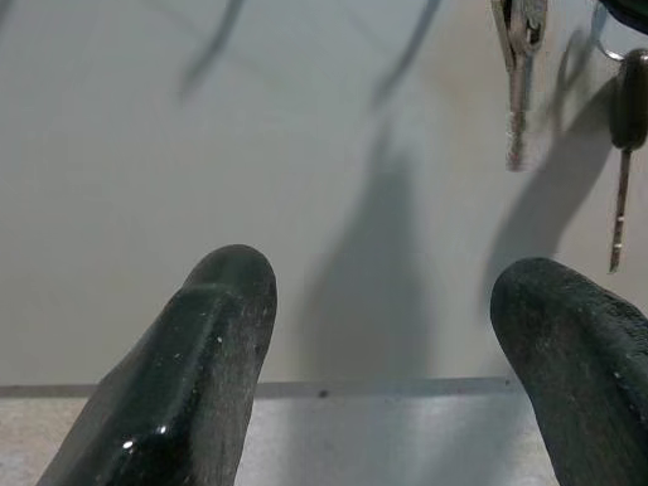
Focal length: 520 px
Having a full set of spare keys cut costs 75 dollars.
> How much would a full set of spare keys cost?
75 dollars
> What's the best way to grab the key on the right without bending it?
Pinch it gently by its wide head rather than its thin blade.
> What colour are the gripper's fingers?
They are a very dark colour, close to black.
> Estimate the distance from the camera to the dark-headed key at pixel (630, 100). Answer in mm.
about 164 mm
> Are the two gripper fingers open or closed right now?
Open, with a gap between them
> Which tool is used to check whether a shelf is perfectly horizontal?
A spirit level
